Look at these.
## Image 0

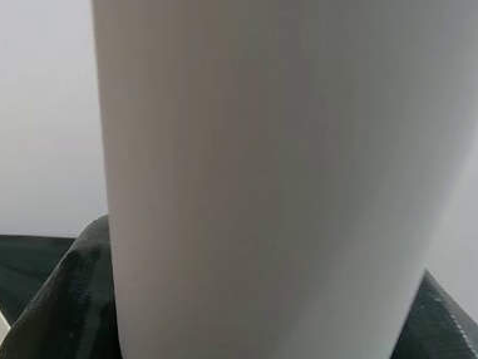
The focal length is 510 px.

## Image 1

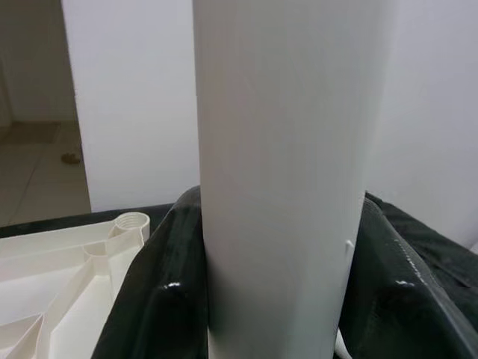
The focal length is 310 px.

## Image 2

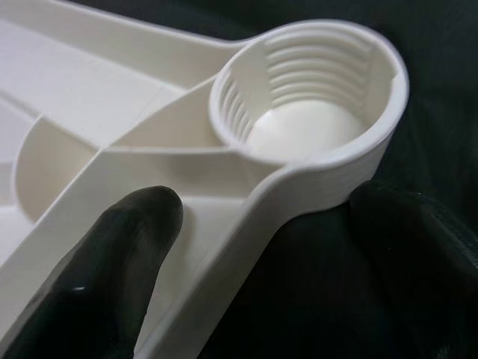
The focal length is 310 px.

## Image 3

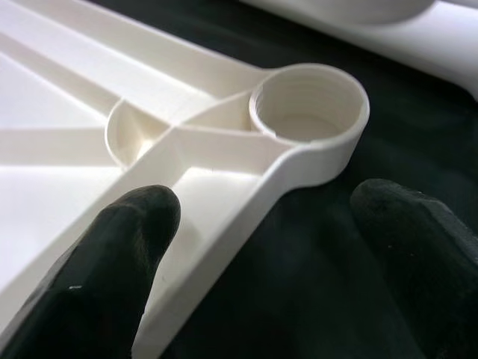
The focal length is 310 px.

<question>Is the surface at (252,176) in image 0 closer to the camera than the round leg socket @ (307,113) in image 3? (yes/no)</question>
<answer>yes</answer>
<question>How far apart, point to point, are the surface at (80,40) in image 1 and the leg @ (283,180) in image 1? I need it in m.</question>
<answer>approx. 0.550 metres</answer>
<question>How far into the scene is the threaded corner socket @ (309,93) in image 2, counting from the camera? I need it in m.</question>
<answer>approx. 0.122 metres</answer>
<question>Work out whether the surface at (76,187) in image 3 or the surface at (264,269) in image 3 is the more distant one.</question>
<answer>the surface at (76,187) in image 3</answer>
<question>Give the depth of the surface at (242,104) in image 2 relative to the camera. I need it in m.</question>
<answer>approx. 0.119 metres</answer>
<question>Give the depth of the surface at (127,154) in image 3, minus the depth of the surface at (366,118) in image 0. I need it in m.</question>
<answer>0.108 metres</answer>
